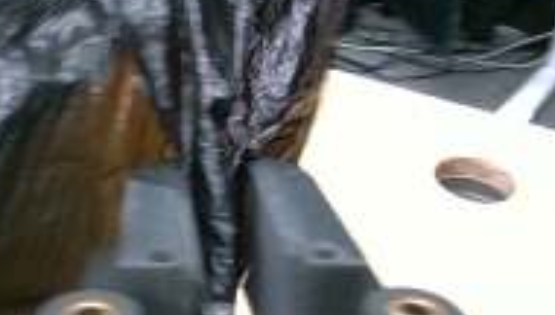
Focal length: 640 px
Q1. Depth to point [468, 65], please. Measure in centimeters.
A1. About 195.6 cm

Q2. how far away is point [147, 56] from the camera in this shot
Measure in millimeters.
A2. About 99 mm

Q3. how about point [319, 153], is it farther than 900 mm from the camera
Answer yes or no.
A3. No

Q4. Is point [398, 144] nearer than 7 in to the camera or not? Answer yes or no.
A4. No

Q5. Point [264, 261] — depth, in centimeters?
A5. About 8.8 cm

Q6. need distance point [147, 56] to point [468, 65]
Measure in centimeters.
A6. About 195.5 cm

